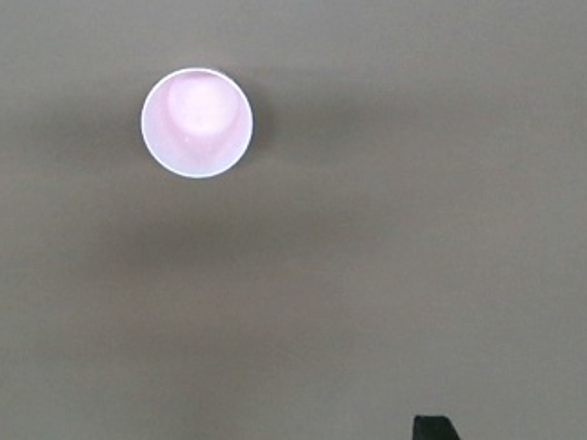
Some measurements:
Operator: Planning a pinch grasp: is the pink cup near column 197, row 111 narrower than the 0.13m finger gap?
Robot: Yes.
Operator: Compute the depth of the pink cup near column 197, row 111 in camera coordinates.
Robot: 55.1cm.
